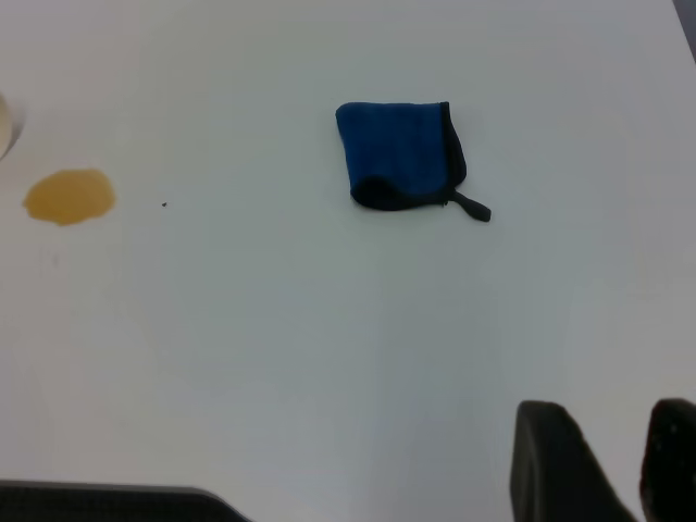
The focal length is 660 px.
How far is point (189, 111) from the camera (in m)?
0.653
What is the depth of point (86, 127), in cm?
64.1
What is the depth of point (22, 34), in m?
0.711
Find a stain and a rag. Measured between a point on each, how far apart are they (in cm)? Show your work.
Stain: pixel (69, 197), depth ≈ 59.7 cm
Rag: pixel (397, 152), depth ≈ 60.5 cm
Difference in the image plane ≈ 29.8 cm
Depth difference = 60.5 - 59.7 = 0.8 cm
Total distance = √(difference in the image plane² + depth difference²) = √(29.8² + 0.8²) = 29.8 cm
